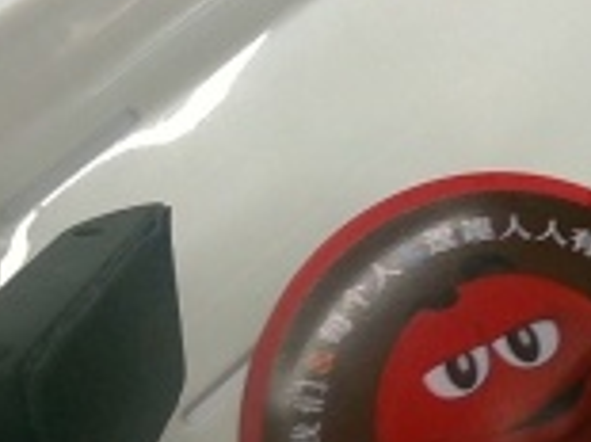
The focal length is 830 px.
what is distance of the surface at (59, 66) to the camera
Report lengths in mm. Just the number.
178
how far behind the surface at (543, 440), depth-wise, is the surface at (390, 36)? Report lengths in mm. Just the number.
99
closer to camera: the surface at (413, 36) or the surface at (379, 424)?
surface at (379, 424)
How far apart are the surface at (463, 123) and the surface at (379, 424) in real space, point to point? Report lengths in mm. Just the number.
107
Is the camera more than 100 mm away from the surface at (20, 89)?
yes
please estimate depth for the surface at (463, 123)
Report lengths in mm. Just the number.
184
